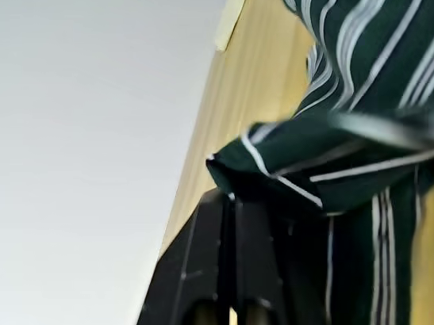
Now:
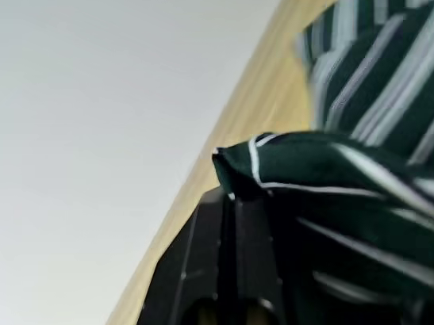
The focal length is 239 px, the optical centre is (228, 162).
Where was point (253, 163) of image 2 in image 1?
moved
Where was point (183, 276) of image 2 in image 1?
on the gripper
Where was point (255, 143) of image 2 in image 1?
on the gripper
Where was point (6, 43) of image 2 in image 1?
out of view
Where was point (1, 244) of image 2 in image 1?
out of view
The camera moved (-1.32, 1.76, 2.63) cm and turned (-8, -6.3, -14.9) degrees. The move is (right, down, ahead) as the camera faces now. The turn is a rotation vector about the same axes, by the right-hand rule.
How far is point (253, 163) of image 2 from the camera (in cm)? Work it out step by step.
Match in image 1: it moved, so can't triangulate
Depth ~ 7.7 cm
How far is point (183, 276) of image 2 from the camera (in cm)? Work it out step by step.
Match in image 1: it moves with the camera, so can't triangulate
Depth ~ 5.7 cm
